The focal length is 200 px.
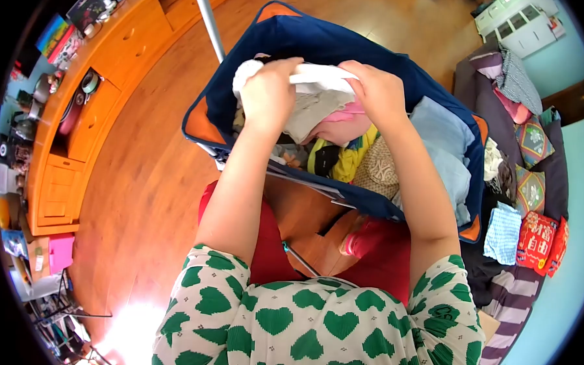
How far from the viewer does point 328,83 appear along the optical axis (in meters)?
0.335

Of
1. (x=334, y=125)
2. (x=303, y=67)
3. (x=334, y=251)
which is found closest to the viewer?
(x=303, y=67)

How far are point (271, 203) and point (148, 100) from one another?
3.028 ft

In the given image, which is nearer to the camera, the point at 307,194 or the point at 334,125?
the point at 334,125

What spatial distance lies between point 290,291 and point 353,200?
241 millimetres

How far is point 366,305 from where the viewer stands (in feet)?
0.783

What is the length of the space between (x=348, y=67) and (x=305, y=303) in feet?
1.169

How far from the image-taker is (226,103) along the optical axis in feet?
1.385

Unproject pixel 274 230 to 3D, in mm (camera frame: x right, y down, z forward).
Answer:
(-41, 109, 451)

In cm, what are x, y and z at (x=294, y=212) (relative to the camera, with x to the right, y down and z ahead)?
(0.9, 13.7, 90.0)

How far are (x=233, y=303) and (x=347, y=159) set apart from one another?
53.4 cm

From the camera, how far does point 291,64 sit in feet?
0.935

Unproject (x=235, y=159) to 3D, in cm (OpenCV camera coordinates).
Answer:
(-8.5, -3.4, 29.2)

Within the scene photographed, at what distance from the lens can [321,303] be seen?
244mm

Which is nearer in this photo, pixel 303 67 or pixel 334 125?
pixel 303 67

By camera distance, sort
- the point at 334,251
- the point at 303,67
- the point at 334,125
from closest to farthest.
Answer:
the point at 303,67 < the point at 334,125 < the point at 334,251

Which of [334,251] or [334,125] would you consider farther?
[334,251]

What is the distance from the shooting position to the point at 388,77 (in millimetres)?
251

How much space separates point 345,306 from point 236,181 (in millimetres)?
245

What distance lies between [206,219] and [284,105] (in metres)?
0.220

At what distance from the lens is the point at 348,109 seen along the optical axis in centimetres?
54.4

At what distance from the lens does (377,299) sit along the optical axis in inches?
9.78

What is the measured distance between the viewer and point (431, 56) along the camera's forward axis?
1.149 m
